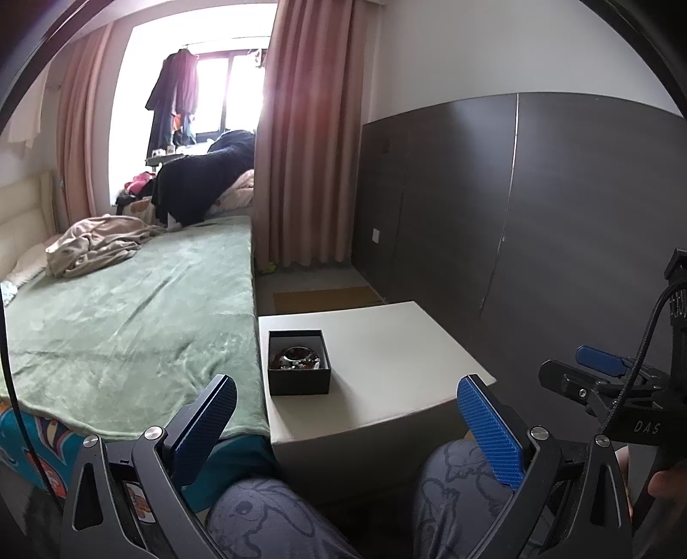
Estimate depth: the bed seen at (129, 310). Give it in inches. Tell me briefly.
That's 23.2 inches.
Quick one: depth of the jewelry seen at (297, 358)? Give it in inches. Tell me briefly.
The depth is 18.7 inches.
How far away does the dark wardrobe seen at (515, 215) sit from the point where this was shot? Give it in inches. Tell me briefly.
Depth: 28.3 inches.
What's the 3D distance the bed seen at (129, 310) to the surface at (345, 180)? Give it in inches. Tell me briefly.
It's about 65.7 inches.
